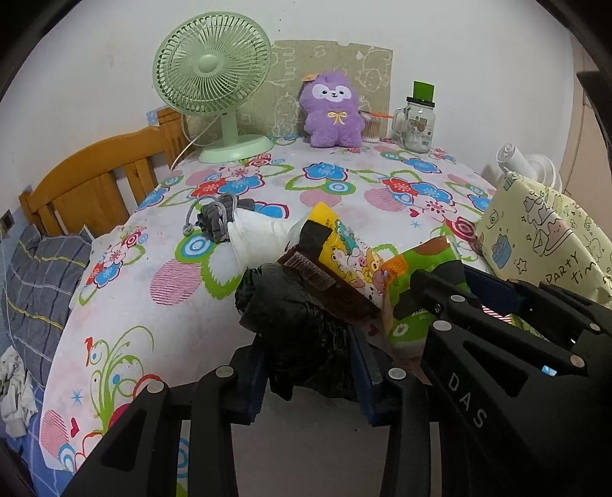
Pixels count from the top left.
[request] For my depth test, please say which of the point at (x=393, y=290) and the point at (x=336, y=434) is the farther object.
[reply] the point at (x=393, y=290)
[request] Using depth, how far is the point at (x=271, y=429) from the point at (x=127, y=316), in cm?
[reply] 15.8 cm
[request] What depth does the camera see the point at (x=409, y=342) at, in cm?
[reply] 11.9 cm
